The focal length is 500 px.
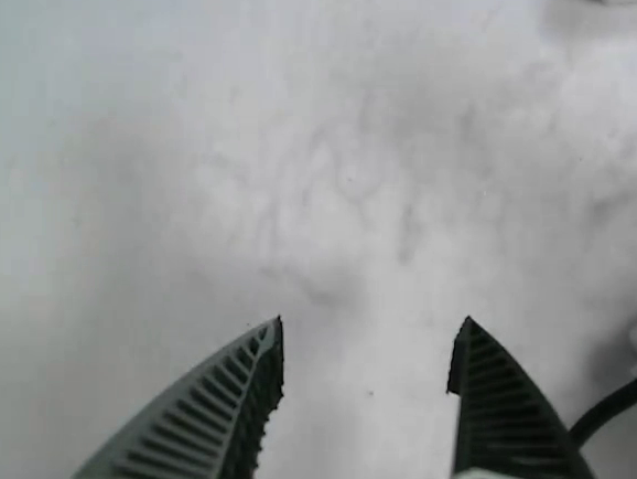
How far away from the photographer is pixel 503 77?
16.1 cm

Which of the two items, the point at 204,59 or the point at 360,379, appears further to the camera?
the point at 204,59

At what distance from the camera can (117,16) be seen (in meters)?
0.180

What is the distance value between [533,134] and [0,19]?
0.646 feet

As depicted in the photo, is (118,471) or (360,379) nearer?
(118,471)

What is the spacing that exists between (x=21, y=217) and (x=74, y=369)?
57 mm

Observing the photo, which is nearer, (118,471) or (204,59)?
(118,471)

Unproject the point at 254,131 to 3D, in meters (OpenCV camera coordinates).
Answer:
(-0.022, -0.036, 0.168)

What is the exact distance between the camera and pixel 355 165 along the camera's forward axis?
163mm

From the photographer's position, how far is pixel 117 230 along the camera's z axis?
0.553ft

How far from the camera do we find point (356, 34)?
0.169 m

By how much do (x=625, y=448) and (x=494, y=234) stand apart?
69 millimetres

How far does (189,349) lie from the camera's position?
0.159 meters

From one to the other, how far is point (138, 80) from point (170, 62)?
0.51 inches

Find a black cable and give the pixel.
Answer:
(608, 411)

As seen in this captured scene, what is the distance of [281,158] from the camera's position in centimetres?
16.6

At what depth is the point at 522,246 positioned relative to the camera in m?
0.154

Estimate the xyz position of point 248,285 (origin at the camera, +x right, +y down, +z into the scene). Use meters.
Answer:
(-0.023, 0.015, 0.161)
